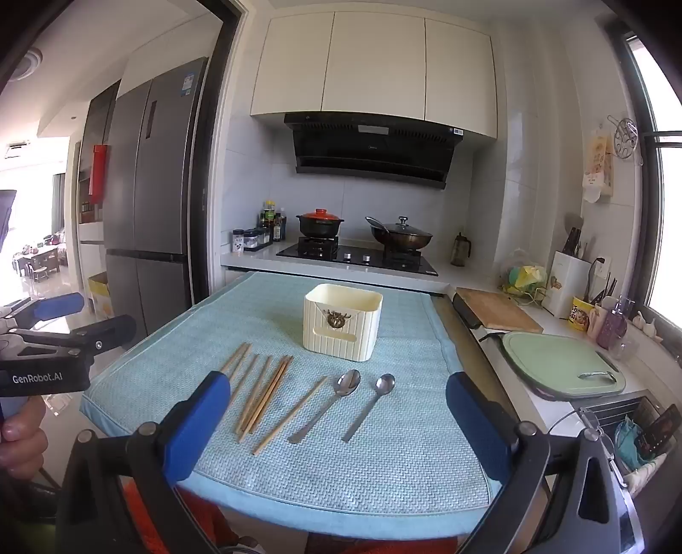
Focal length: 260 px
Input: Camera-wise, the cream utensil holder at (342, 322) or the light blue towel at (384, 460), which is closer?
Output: The light blue towel
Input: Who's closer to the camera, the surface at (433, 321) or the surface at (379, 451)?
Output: The surface at (379, 451)
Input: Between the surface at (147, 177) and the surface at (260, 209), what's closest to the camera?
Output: The surface at (147, 177)
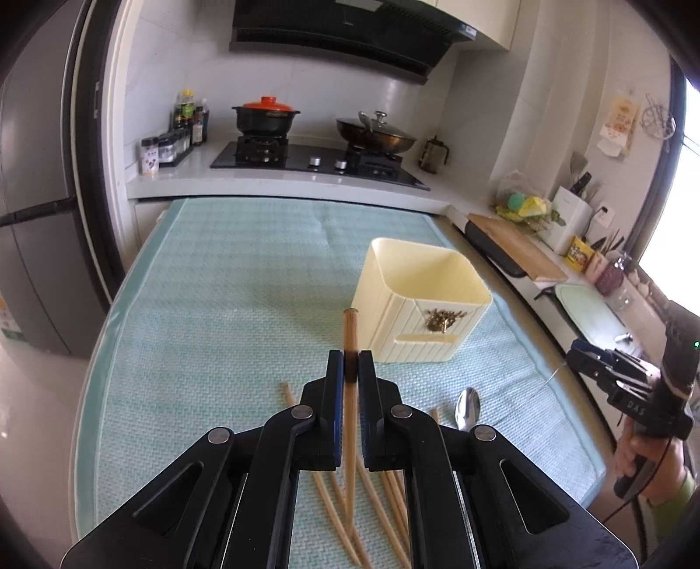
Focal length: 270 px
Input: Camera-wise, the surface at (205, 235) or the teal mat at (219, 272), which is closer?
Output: The teal mat at (219, 272)
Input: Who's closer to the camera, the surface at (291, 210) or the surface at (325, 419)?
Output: The surface at (325, 419)
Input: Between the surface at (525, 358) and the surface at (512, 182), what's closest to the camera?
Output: The surface at (525, 358)
